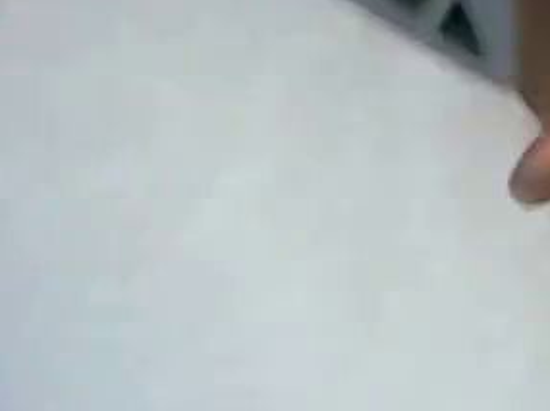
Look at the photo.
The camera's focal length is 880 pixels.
The camera sees the spot at pixel x=377, y=284 at a depth of 17.4 cm.
In camera coordinates, the spot at pixel x=234, y=265 has a depth of 17.4 cm.
The spot at pixel x=128, y=249 and the spot at pixel x=500, y=359 sit about 7.6 cm from each other.
The spot at pixel x=421, y=124 appears at a camera distance of 18.4 cm.
Taking depth into account, the spot at pixel x=269, y=350 and the spot at pixel x=388, y=346 are 2.3 cm apart.
The estimated depth of the spot at pixel x=388, y=346 from the camera is 16.9 cm.
